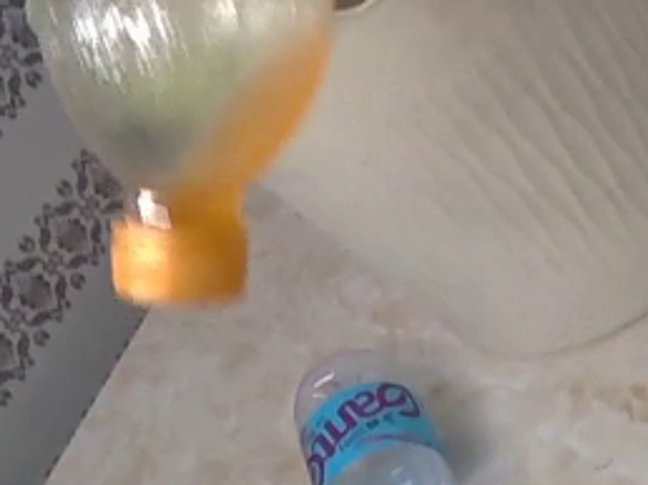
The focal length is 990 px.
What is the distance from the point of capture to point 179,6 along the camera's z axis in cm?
20.7

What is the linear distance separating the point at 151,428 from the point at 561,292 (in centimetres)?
38.6

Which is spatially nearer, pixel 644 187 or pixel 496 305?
pixel 644 187

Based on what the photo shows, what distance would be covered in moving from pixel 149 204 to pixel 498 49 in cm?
21.1

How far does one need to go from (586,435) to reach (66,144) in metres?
0.572

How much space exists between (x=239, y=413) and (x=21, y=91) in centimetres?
36.1

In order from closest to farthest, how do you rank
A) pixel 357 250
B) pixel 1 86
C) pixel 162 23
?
1. pixel 162 23
2. pixel 357 250
3. pixel 1 86

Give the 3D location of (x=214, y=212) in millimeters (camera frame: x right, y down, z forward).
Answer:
(-24, -7, 225)

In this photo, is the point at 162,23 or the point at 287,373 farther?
the point at 287,373

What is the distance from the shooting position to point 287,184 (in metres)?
0.452

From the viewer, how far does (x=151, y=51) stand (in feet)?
0.684

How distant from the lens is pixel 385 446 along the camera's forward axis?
491 mm

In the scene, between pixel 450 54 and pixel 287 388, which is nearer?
pixel 450 54

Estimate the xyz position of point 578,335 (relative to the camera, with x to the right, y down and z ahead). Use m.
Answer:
(0.136, 0.049, 0.515)

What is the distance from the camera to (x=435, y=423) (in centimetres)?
56.6

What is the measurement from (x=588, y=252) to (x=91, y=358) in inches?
22.25

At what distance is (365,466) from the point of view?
0.486 m

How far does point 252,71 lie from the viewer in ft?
0.689

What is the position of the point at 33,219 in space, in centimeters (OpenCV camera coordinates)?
(-24.9, -1.9, 87.9)

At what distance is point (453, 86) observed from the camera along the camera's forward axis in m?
0.395

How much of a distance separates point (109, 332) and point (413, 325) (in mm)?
388

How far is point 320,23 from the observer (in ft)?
0.708

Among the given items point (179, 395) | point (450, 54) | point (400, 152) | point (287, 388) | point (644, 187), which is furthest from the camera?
point (179, 395)
